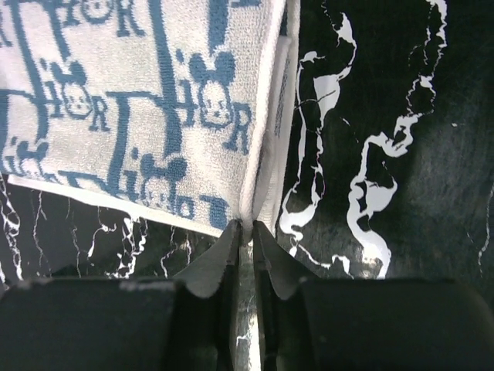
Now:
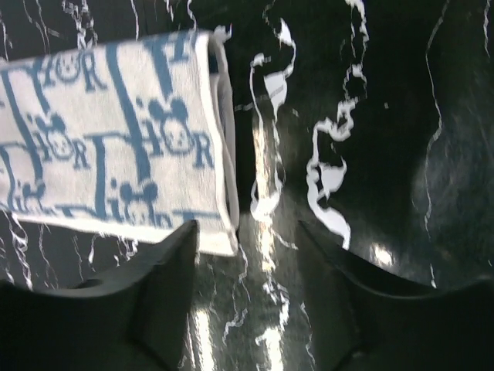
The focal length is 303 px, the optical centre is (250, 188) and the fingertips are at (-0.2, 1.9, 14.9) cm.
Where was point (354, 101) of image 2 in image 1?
[417, 115]
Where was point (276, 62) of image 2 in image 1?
[331, 63]
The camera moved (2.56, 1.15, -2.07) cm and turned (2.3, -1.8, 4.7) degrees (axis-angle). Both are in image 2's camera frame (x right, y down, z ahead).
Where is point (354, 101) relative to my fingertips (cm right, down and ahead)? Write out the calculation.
Same point in image 1: (417, 115)
Lens distortion: small
Without the rotation = (417, 115) rotated by (-2.3, 1.8, -4.7) degrees = (422, 113)
Shift in x = 422 − 354 = 68 px
Pixels from centre = 422 − 250 = 172 px
Depth = (focal length × move right − pixels from centre × move ahead) ÷ shift = (303 × 2.56 − 172 × (-2.07)) ÷ 68 = (775.68 − (-356.04)) ÷ 68 = 1131.72 ÷ 68 = 16.6 cm
Right of the camera = (x − centre x) × depth ÷ focal length = (354 − 250) × 16.6 ÷ 303 = 5.7 cm
Down from the camera = (y − centre y) × depth ÷ focal length = (101 − 188) × 16.6 ÷ 303 = -4.8 cm
Offset = (right, down, depth) − fingertips = (5.7, -4.8, 16.6) − (-0.2, 1.9, 14.9) = (5.9, -6.7, 1.7) cm
Between the fingers? no
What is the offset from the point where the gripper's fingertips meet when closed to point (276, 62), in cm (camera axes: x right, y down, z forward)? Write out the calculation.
Same point in image 1: (331, 63)
Lens distortion: small
Without the rotation = (331, 63) rotated by (-2.3, 1.8, -4.7) degrees = (330, 70)
Shift in x = 330 − 276 = 54 px
Pixels from centre = 330 − 250 = 80 px
Depth = (focal length × move right − pixels from centre × move ahead) ÷ shift = (303 × 2.56 − 80 × (-2.07)) ÷ 54 = (775.68 − (-165.6)) ÷ 54 = 941.28 ÷ 54 = 17.4 cm
Right of the camera = (x − centre x) × depth ÷ focal length = (276 − 250) × 17.4 ÷ 303 = 1.5 cm
Down from the camera = (y − centre y) × depth ÷ focal length = (62 − 188) × 17.4 ÷ 303 = -7.2 cm
Offset = (right, down, depth) − fingertips = (1.5, -7.2, 17.4) − (-0.2, 1.9, 14.9) = (1.7, -9.1, 2.5) cm
Between the fingers? no
